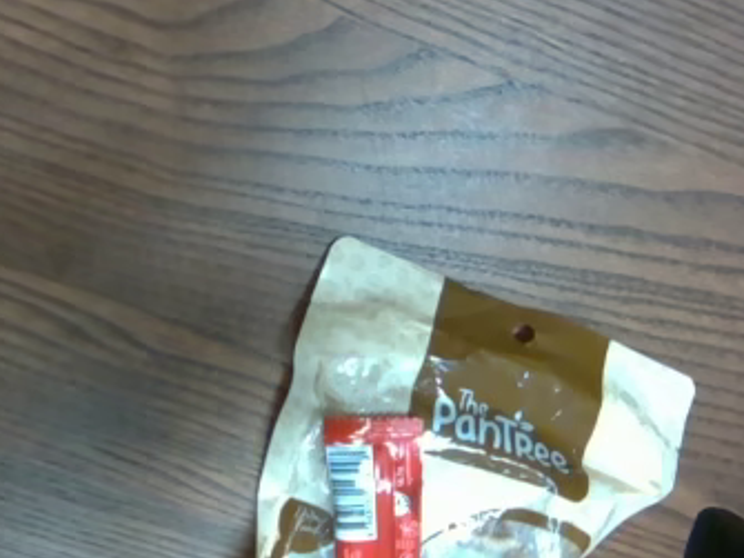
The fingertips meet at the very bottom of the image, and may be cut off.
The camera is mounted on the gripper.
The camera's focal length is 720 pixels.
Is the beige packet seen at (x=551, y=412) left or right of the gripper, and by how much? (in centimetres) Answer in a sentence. Lining my fingers up with the beige packet seen at (x=551, y=412) takes a sideways move of 9.4cm to the right.
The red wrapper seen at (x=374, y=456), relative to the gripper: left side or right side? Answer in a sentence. The lateral correction needed for the red wrapper seen at (x=374, y=456) is to the right.
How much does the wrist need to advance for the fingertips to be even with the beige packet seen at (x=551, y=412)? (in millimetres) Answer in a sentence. Ignoring sideways offset, the beige packet seen at (x=551, y=412) is ahead of the fingertips along the gripper's pointing direction by 142mm.
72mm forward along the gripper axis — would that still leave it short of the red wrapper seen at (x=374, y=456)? yes
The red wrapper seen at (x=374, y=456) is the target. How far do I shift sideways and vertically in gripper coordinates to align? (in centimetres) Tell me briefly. The gripper should go 2.9cm to the right and 8.5cm down.
